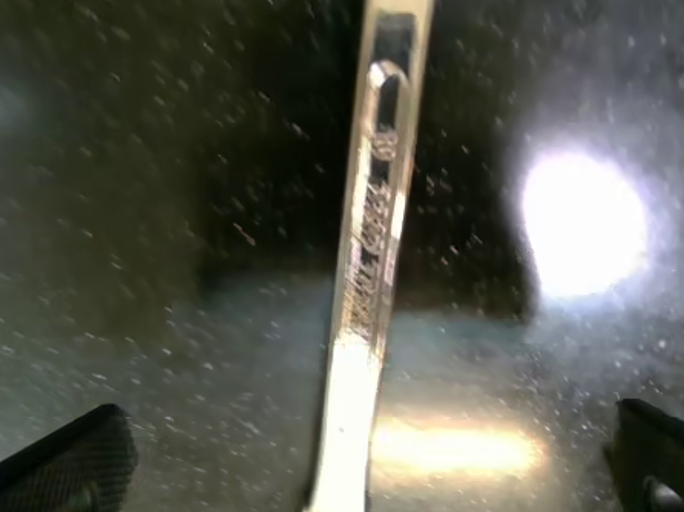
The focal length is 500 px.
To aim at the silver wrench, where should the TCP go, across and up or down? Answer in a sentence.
The sideways and vertical offset from the gripper's axis to the silver wrench is 1 millimeter to the right and 28 millimeters up.
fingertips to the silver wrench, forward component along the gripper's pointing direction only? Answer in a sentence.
In the gripper's forward direction, the gap from the tips to the silver wrench measures 24 millimeters.
